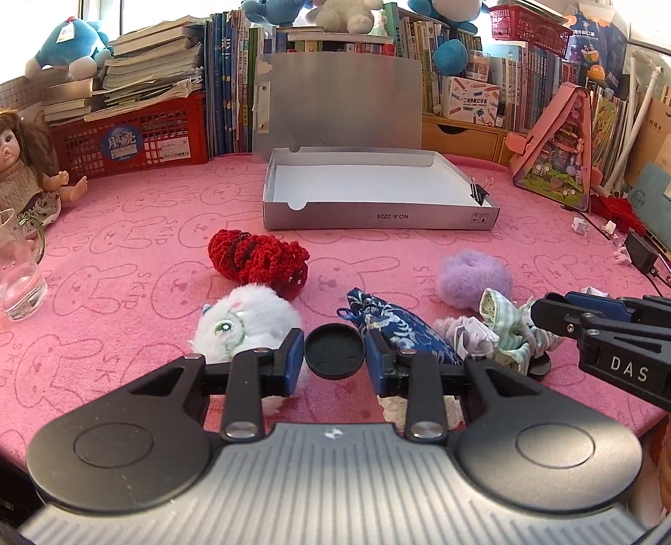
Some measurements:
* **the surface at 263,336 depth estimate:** 19 cm
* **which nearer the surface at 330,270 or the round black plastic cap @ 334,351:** the round black plastic cap @ 334,351
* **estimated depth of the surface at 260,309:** 20 cm
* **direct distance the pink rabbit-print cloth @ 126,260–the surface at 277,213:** 18 cm
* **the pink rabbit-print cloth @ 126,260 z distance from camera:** 29 cm
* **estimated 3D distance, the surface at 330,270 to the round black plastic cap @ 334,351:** 15 cm
